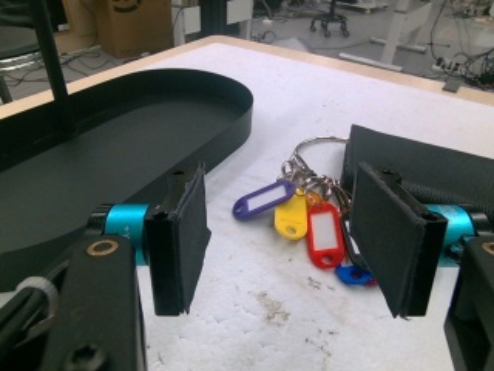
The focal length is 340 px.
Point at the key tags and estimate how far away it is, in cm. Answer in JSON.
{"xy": [294, 212], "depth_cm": 22.2}
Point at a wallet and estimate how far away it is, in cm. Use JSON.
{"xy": [479, 181], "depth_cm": 24.4}
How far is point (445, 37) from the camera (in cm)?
311.1
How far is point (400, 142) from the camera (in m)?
0.279
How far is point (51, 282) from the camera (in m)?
0.067
